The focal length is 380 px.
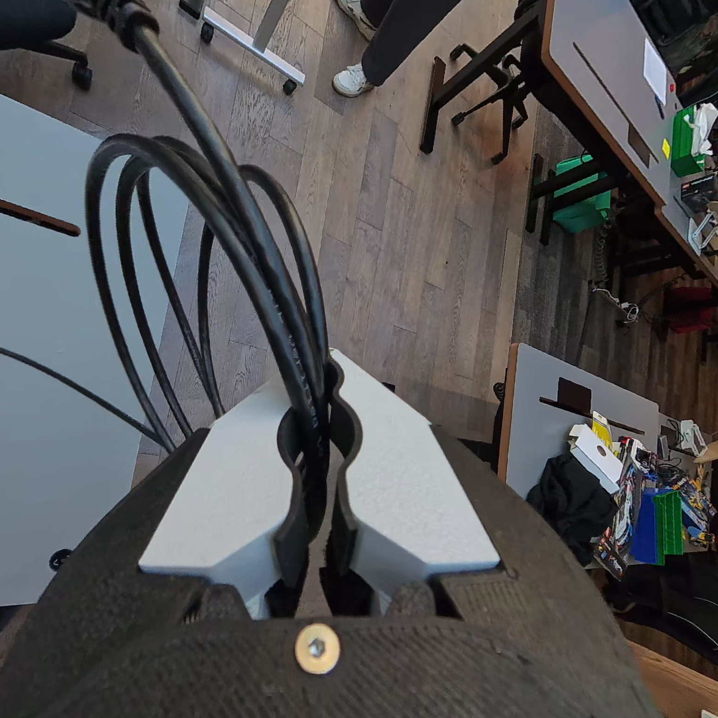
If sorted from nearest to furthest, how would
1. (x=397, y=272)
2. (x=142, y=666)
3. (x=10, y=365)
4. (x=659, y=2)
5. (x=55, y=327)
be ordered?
1. (x=142, y=666)
2. (x=10, y=365)
3. (x=55, y=327)
4. (x=397, y=272)
5. (x=659, y=2)

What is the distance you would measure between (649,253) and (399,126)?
2.45m

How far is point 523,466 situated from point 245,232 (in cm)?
138.2

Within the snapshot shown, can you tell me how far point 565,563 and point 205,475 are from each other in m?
0.07

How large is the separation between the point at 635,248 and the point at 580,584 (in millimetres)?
4400

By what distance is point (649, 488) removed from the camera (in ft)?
5.74

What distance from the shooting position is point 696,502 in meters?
2.09

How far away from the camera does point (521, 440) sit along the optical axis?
1.29 metres

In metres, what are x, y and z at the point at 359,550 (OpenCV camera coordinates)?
(0.000, 0.036, 0.068)

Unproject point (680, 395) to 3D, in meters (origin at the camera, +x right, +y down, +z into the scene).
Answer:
(3.459, 0.431, 4.460)

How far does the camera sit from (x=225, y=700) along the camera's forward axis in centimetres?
4.1

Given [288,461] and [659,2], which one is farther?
[659,2]

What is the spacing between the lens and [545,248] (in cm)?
293.9

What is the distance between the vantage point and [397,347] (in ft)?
6.58

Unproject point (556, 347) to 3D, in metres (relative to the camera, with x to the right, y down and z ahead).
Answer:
(1.436, -0.067, 2.966)

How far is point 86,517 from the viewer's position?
55.6 centimetres

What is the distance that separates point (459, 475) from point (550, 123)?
145.95 inches

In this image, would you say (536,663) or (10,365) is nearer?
(536,663)

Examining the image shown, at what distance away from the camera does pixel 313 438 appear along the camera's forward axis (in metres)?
0.10

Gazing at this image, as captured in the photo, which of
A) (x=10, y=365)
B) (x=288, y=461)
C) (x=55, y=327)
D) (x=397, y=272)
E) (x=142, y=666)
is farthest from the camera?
(x=397, y=272)

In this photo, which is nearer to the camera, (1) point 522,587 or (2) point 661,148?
(1) point 522,587

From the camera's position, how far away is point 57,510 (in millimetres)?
534

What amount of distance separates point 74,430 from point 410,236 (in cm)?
187.9
